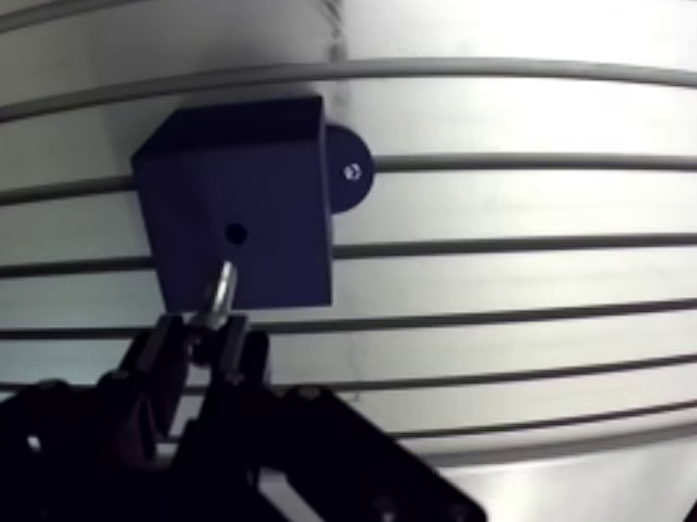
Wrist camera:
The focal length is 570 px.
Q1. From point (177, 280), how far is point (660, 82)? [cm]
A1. I get 26.7 cm.

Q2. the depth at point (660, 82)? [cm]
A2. Approximately 26.6 cm.

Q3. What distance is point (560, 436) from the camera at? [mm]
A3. I'd say 398 mm.

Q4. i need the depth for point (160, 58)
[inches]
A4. Close to 10.0 in.

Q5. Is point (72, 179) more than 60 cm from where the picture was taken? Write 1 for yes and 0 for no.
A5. 0

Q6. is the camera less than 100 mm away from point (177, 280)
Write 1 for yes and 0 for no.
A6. 0

